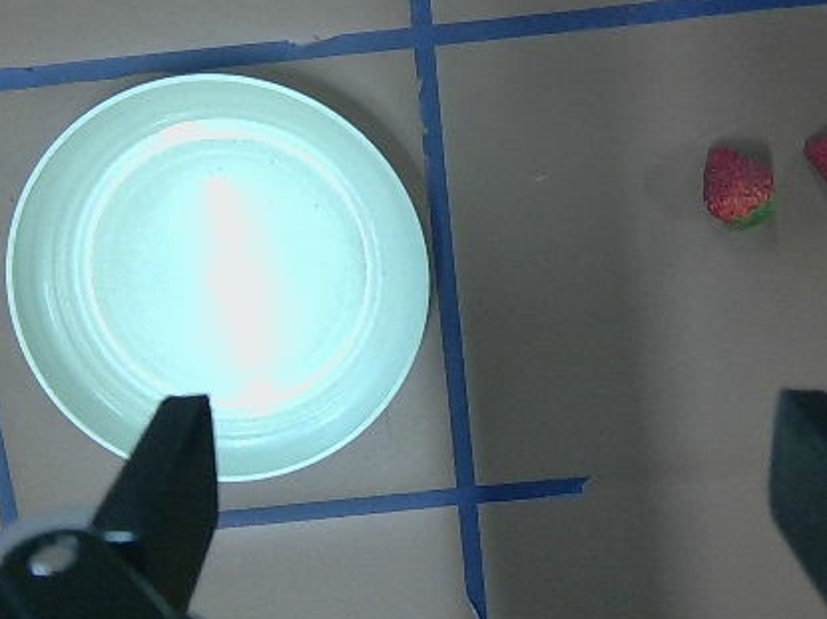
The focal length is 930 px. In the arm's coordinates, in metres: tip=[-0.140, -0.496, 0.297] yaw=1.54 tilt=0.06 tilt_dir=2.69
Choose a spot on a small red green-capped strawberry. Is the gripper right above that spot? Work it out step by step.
Small red green-capped strawberry: pixel (738, 180)
Spot straight below the gripper: (447, 182)
Error right in the image ≈ 0.134 m
Error up in the image ≈ 0.002 m
Image right, in the arm's axes = (cos(yaw), sin(yaw)) = (cos(1.54), sin(1.54)) = (0.031, 1.000)
Image up, in the arm's axes = (-sin(yaw), cos(yaw)) = (-1.000, 0.031)
Move = error right × image right + error up × image up = 0.134 × (0.031, 1.000) + 0.002 × (-1.000, 0.031) = (0.002, 0.134) m
Goal = tip + move = (-0.140, -0.496) + (0.002, 0.134) = (-0.138, -0.362) m
Distance to move = √(0.002² + 0.134²) = 0.134 m
Lined up (within 0.02 m)? 0.134 ≥ 0.02, so no
